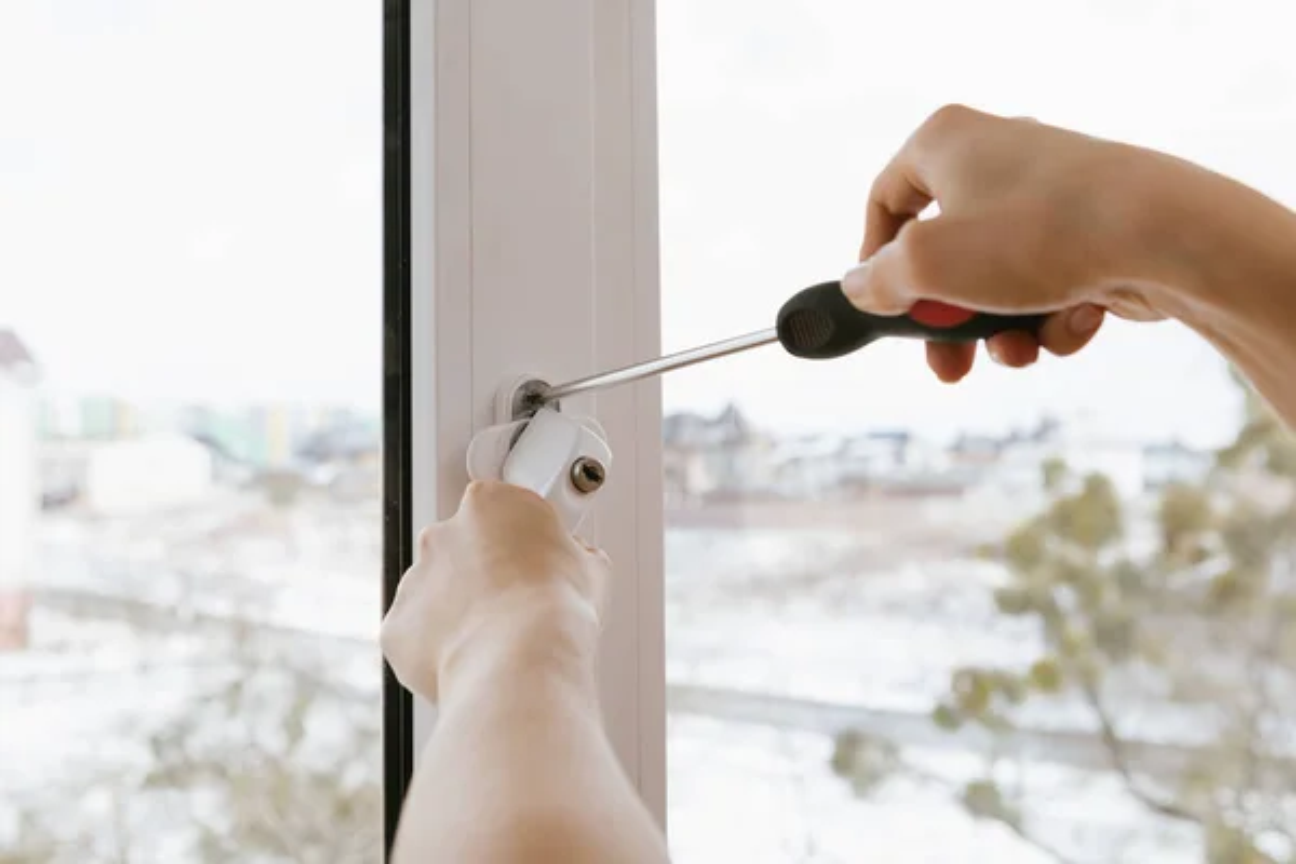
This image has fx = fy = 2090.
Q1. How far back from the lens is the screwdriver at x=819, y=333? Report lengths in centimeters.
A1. 72.5 centimeters

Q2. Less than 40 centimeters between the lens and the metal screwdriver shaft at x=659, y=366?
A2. no

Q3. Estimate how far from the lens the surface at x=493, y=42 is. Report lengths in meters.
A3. 0.894 meters

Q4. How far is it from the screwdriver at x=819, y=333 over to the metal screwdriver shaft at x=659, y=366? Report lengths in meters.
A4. 0.091 meters

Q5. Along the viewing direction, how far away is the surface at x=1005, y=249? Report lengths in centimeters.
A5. 65.8 centimeters

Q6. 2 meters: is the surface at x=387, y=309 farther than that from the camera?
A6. no

